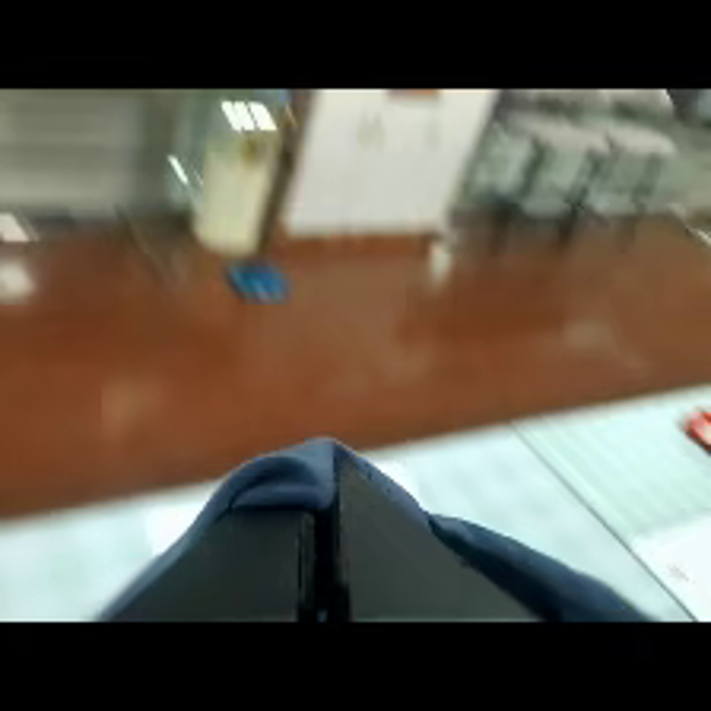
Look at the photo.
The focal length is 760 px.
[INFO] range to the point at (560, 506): 42.3 in
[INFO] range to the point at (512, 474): 43.5 in
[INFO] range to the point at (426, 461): 42.5 in
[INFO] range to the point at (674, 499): 45.7 in
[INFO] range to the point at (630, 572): 39.2 in
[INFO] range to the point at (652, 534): 42.6 in
